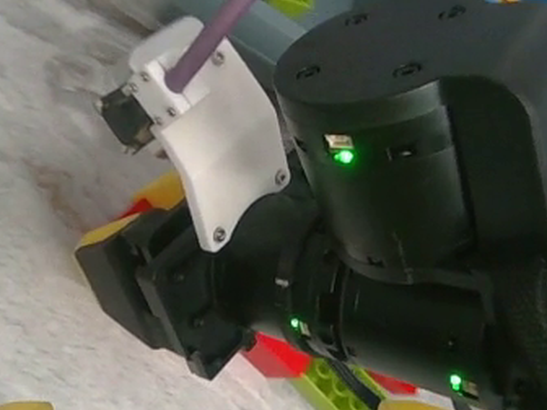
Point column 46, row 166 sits 325 mm from the camera.
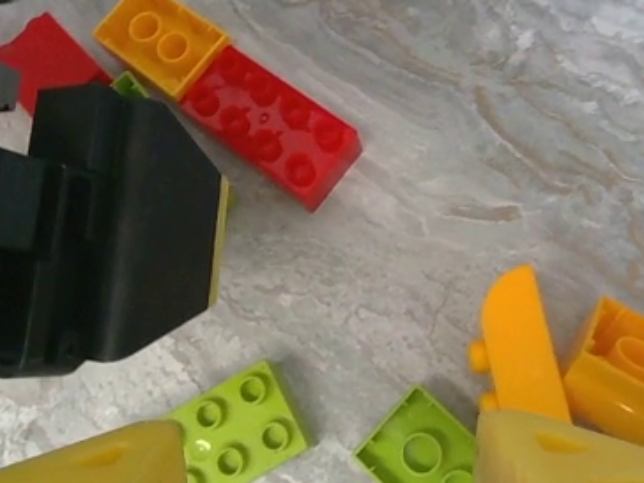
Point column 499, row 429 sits 86 mm from the camera.
